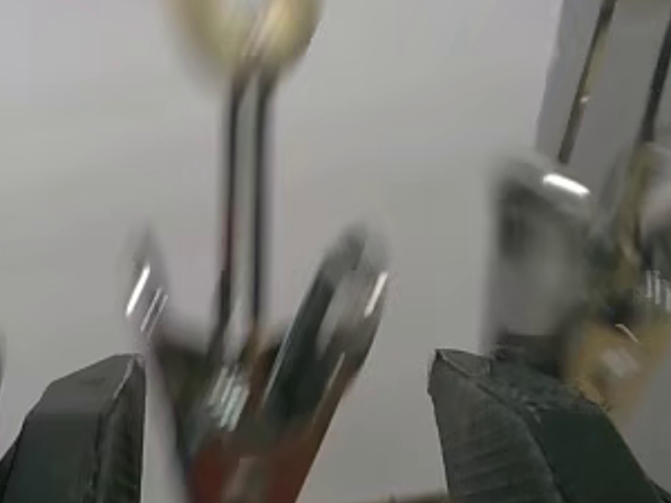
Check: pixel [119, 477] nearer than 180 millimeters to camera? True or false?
True.
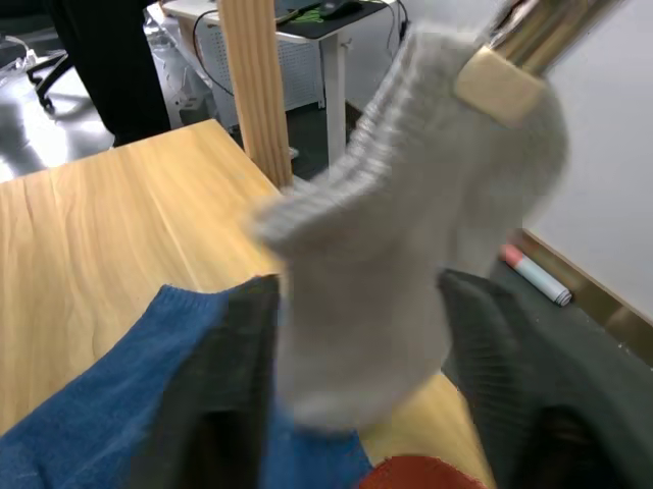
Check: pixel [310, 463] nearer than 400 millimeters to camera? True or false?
True.
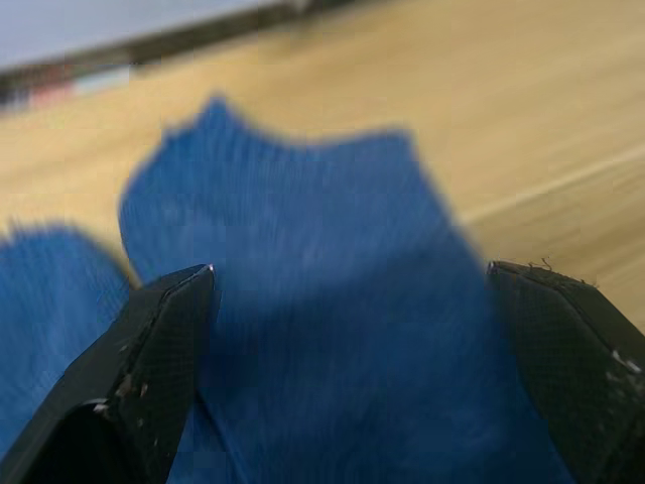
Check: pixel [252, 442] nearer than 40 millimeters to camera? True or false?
False.
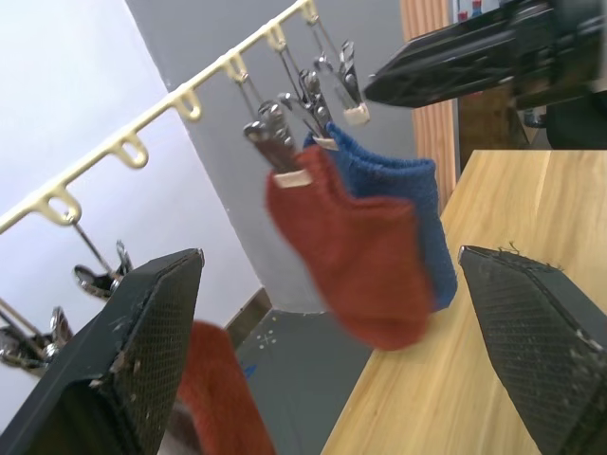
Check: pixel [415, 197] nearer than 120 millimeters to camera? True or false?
False.
